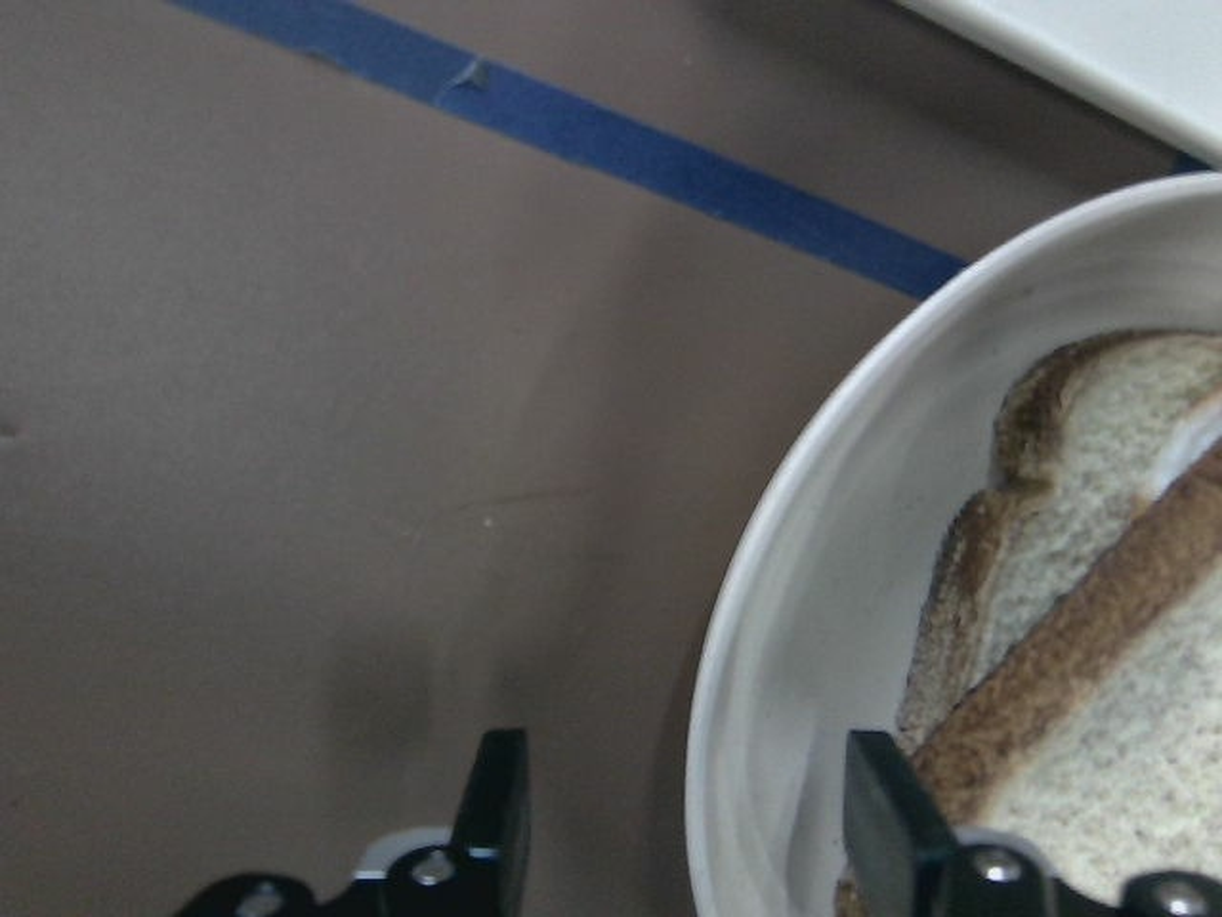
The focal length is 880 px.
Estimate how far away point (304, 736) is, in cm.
15.2
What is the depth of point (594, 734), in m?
0.17
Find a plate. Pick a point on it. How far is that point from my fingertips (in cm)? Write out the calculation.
Where the fingertips would meet: pixel (684, 779), depth ≈ 16.0 cm
Plate: pixel (804, 663), depth ≈ 16.6 cm
Ahead = object depth - fingertip depth = 16.6 - 16.0 = 0.6 cm
Right of the fingertips ≈ 2.3 cm
Down from the fingertips ≈ -2.0 cm
Distance = √(ahead² + right² + down²) = √(0.6² + 2.3² + (-2.0)²) = 3.1 cm
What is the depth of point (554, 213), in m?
0.14
